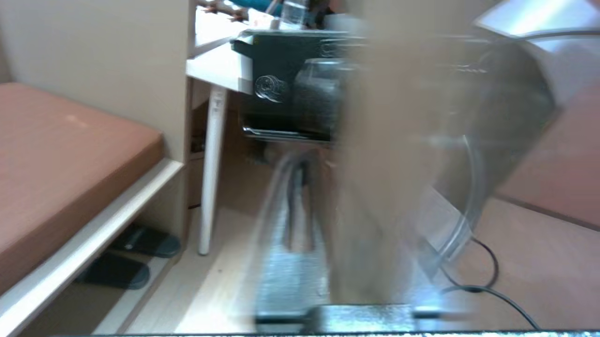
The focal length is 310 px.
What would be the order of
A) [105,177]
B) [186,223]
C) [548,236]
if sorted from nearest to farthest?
[105,177], [186,223], [548,236]

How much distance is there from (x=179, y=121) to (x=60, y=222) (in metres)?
0.348

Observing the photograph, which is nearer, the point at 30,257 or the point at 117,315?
the point at 30,257

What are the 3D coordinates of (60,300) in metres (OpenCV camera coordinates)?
(-0.662, 0.358, 0.850)

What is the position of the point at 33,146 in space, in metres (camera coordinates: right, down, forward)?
(-0.583, -0.059, 0.673)

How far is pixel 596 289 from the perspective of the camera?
1641 mm

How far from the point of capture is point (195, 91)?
31.29 inches

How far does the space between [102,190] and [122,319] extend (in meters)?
0.432

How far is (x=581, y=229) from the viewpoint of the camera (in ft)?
7.030

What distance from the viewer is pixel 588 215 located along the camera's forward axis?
6.681ft

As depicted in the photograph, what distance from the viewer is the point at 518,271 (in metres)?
1.539

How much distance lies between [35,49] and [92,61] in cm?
15.9

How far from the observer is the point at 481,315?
48.20 inches

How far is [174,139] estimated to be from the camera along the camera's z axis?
0.833 m

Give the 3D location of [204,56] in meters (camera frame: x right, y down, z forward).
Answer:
(-0.233, -0.290, 0.756)

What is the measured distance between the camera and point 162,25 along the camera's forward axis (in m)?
0.664

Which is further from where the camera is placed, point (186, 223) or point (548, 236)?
point (548, 236)

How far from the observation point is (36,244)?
53.0 cm

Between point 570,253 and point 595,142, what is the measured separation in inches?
26.73

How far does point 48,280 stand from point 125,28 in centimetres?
54.1

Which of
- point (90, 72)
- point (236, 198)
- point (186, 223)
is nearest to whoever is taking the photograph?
point (90, 72)

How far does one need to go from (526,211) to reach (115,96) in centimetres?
244.9

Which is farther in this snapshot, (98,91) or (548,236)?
(548,236)
